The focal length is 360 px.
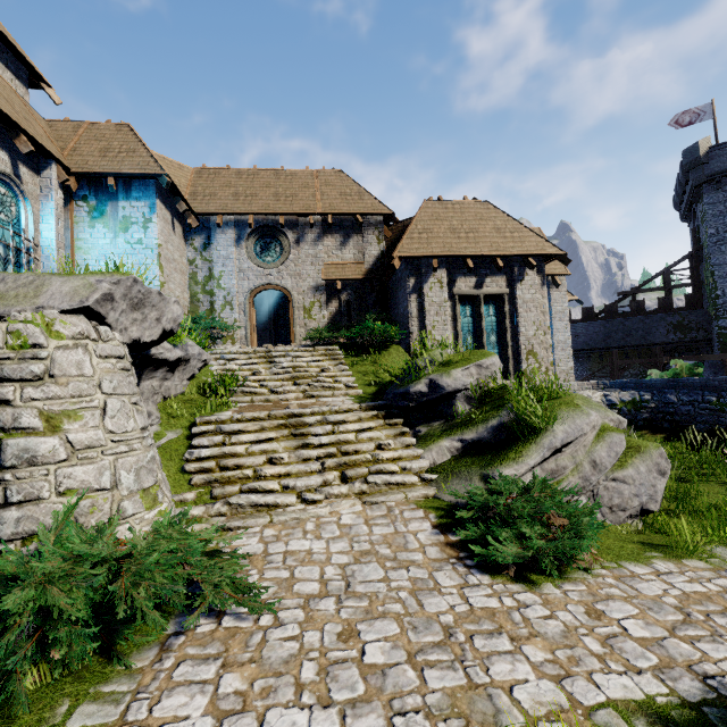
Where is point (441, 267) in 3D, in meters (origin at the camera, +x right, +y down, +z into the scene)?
(3.04, -3.75, 14.22)

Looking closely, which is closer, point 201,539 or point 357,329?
point 201,539

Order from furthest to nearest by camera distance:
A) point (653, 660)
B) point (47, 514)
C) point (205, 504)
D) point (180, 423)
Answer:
point (180, 423), point (205, 504), point (47, 514), point (653, 660)

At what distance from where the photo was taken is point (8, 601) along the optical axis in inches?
106

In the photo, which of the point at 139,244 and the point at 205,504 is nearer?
the point at 205,504

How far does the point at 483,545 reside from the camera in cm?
557

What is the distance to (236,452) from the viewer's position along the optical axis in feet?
24.5

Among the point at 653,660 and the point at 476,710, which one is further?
the point at 653,660

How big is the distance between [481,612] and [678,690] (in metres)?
1.68

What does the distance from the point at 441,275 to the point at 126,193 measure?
11835 millimetres

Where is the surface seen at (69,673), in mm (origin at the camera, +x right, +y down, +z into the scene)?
(-2569, 2708, 3180)

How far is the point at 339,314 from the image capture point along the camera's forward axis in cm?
1680

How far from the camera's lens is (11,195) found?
10469 mm

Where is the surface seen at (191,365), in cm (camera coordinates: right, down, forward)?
(-462, 5, 977)

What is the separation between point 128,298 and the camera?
577 centimetres

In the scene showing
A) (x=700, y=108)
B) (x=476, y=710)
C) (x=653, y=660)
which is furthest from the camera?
(x=700, y=108)

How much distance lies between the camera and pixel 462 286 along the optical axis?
1452cm

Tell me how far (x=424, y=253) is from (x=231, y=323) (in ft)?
28.6

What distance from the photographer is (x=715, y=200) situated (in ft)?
95.0

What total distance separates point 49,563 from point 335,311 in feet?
47.3

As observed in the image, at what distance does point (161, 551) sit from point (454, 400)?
6.62 m

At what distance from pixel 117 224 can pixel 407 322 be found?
36.2 ft

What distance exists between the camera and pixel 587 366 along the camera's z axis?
117ft
